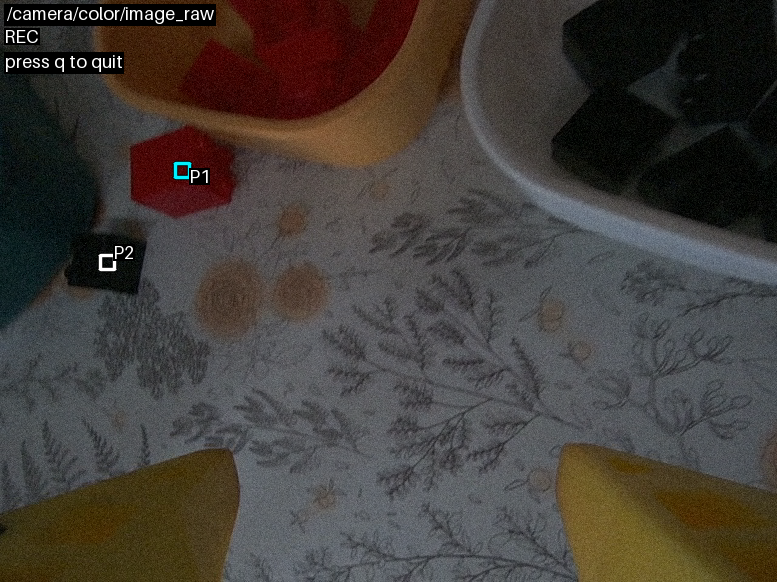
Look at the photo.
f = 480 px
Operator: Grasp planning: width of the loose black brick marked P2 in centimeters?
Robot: 3.8
